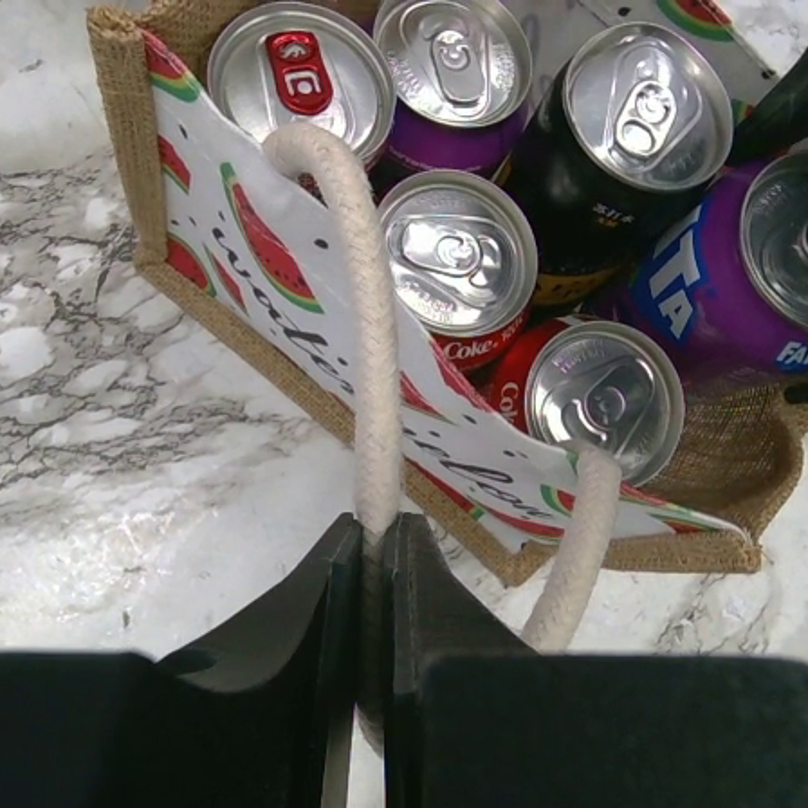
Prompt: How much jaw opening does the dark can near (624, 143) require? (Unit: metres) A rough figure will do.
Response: I'd say 0.07 metres.

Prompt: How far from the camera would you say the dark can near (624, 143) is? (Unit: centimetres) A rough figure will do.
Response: The dark can near (624, 143) sits about 20 centimetres away.

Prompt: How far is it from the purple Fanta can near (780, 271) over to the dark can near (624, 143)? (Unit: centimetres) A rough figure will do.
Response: Roughly 6 centimetres in a straight line.

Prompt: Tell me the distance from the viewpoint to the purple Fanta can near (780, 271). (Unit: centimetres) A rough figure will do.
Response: 19 centimetres.

